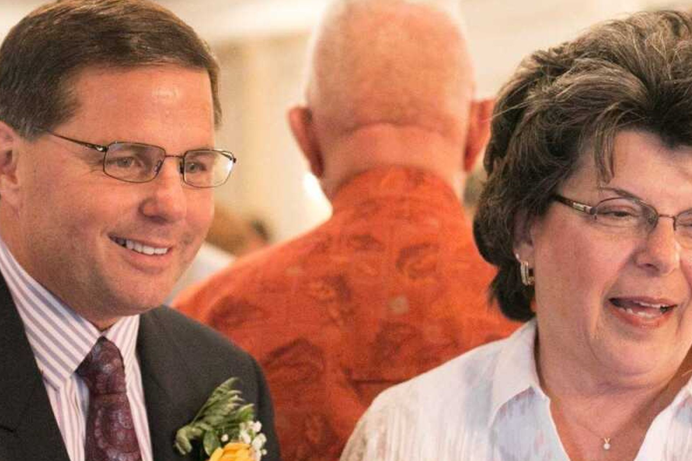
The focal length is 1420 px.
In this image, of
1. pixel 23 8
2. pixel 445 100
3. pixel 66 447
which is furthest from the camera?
pixel 23 8

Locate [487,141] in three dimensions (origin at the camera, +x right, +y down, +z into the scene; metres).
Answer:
(0.22, -0.14, 2.26)

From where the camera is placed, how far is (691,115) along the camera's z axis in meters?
1.92

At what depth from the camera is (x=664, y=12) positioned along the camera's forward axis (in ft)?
6.81

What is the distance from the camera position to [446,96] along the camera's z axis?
101 inches

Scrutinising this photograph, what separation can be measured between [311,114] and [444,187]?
0.29 metres

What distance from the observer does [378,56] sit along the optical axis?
254 centimetres

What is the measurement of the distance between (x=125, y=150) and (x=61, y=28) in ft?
0.62

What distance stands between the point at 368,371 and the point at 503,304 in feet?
0.96

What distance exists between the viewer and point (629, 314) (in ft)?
6.32

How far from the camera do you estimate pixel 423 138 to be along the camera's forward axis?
256 cm

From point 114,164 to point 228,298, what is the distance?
675 mm

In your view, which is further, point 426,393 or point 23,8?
point 23,8

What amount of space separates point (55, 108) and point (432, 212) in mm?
829

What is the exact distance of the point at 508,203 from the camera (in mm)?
2058

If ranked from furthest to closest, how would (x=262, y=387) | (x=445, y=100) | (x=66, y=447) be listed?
1. (x=445, y=100)
2. (x=262, y=387)
3. (x=66, y=447)

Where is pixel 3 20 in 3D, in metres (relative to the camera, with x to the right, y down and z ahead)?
(-2.95, -1.80, 12.16)

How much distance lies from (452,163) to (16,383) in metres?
1.05

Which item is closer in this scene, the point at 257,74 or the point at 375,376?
the point at 375,376

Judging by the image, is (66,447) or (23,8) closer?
(66,447)

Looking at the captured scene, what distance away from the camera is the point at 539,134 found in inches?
78.0

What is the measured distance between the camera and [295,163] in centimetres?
1275

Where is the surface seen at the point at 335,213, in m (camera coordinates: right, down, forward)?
(-0.02, -0.03, 2.56)
